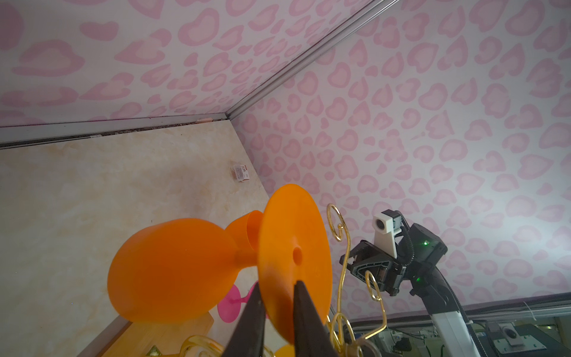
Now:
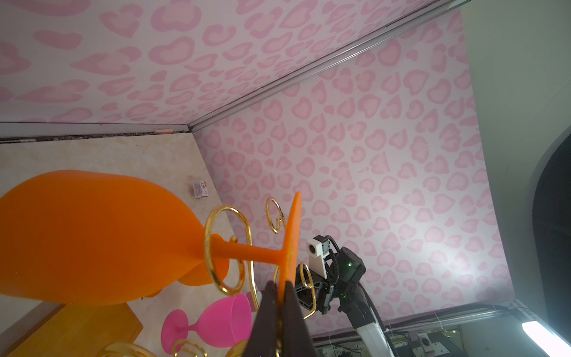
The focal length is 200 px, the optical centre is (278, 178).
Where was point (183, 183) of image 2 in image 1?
[225, 168]
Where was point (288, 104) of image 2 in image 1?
[323, 74]
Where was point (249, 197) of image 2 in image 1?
[290, 179]
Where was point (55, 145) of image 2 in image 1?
[116, 138]
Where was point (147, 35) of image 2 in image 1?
[174, 13]
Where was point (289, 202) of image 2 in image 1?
[331, 180]
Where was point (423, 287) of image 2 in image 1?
[505, 270]
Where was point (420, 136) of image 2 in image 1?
[496, 83]
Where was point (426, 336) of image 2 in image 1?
[511, 327]
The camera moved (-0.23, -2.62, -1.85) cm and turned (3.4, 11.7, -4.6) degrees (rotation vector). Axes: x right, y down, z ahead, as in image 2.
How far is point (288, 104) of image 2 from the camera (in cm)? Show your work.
In image 1: (323, 74)
Lens distortion: small, but non-square pixels can throw off triangulation
Depth by eye ≈ 72.2 cm
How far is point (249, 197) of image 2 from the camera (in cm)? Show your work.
In image 1: (290, 179)
Lens distortion: small
Without the rotation = (290, 179) rotated by (-3.4, -11.7, 4.6) degrees = (248, 190)
Parallax in y = 190 - 197 = -7 px, too small to triangulate
Depth by eye ≈ 83.0 cm
